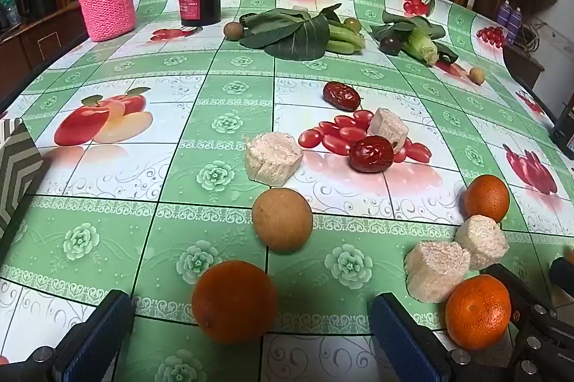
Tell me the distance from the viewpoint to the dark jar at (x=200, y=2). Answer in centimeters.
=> ~28.7 centimeters
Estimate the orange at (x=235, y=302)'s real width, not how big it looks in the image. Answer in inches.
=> ~1.2 inches
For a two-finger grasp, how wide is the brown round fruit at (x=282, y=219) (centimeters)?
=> ~2.5 centimeters
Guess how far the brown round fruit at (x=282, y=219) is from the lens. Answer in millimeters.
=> ~115 millimeters
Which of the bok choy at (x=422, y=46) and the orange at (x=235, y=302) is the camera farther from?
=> the bok choy
